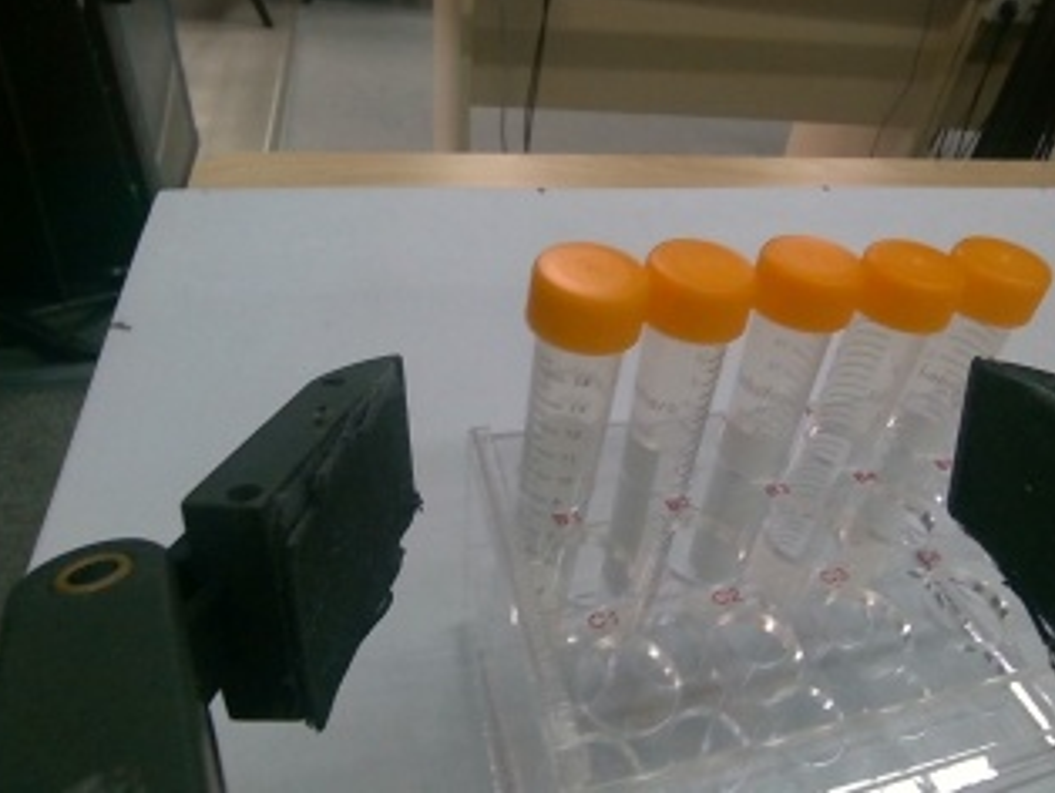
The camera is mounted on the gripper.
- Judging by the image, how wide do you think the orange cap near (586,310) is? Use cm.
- About 2.0 centimetres
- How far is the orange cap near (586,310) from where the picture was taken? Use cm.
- About 12.7 centimetres
